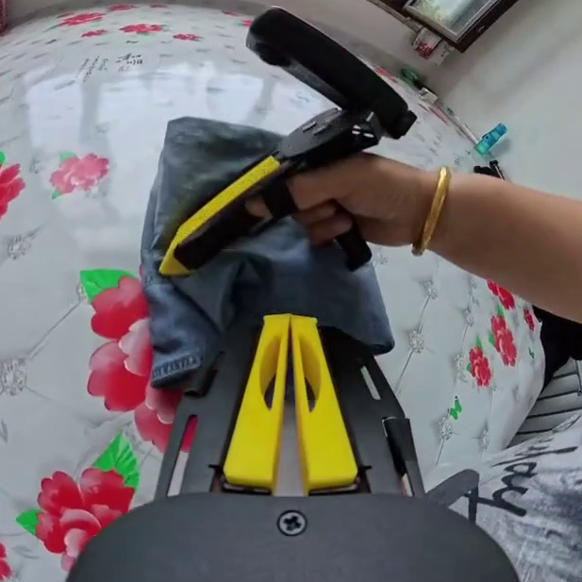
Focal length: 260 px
Checking: how far is the spot at (236, 232) from my camera right now?
[A] 4.7 cm
[B] 9.3 cm
[C] 18.3 cm
[D] 2.4 cm
Answer:
C
What's the camera depth reading for the spot at (329, 174)?
[A] 2.9 cm
[B] 5.2 cm
[C] 16.2 cm
[D] 9.2 cm
Answer:
C
Compare the depth of the spot at (296, 515) and the spot at (175, 94). Which is farther?
[A] the spot at (175, 94)
[B] the spot at (296, 515)
Answer:
A
Any idea how far the spot at (236, 232) is from the spot at (460, 162)?
[A] 227.9 cm
[B] 64.2 cm
[C] 120.9 cm
[D] 34.1 cm
Answer:
C
Which object has the greater depth, the spot at (460, 162) or the spot at (430, 290)?
[A] the spot at (460, 162)
[B] the spot at (430, 290)
Answer:
A
Depth reading at the spot at (432, 448)?
[A] 29.7 cm
[B] 62.0 cm
[C] 129.3 cm
Answer:
A
What's the as-the-crow-flies distance from the spot at (329, 174) to the spot at (432, 448)?
[A] 56.9 cm
[B] 36.6 cm
[C] 23.6 cm
[D] 88.5 cm
Answer:
B
